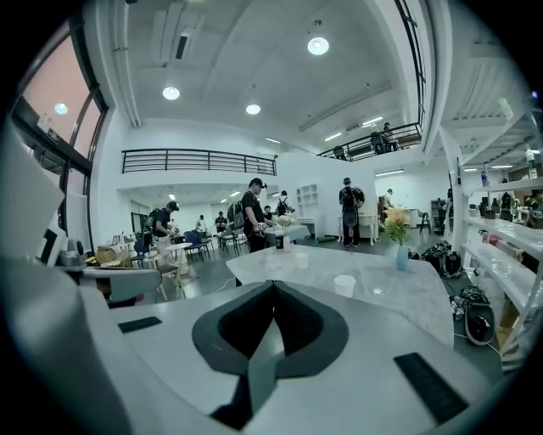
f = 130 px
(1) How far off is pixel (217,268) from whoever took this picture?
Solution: Depth: 268.2 centimeters.
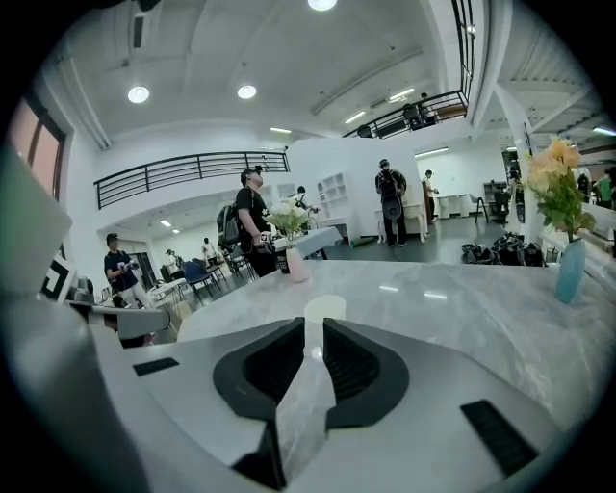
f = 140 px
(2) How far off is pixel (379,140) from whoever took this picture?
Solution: Depth: 280.2 centimeters.
